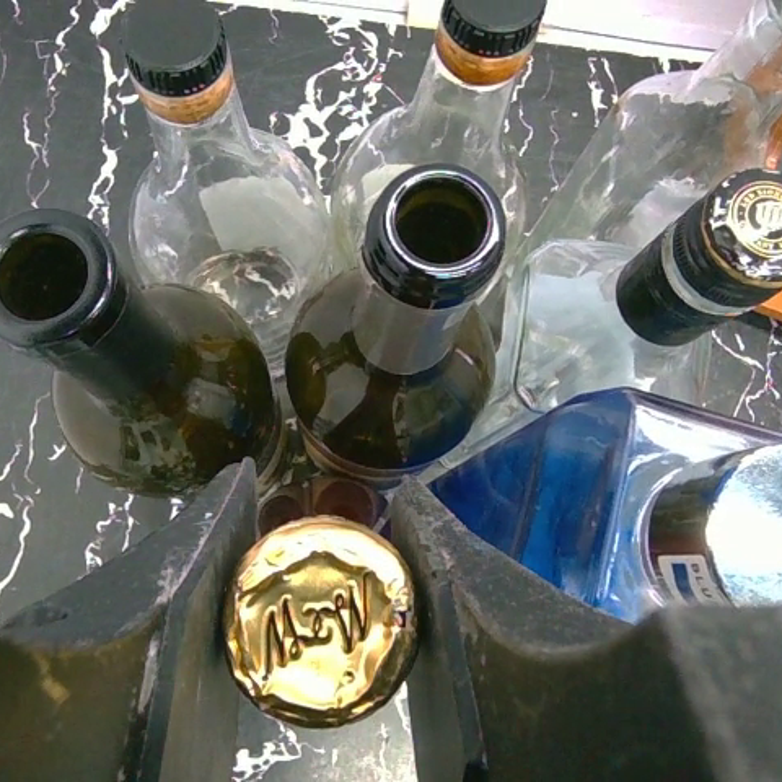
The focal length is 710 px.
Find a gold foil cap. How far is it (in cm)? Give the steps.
Location: (320, 616)
Opposite edges: (320, 515), (320, 725)
Apparent size = 725 - 515 = 210 px
Real size ≈ 2.9 cm
Depth = focal length · real size / apparent size = 710 · 2.9 / 210 = 9.8 cm
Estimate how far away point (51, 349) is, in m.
0.138
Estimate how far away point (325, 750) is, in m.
0.389
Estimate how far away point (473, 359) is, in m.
0.222
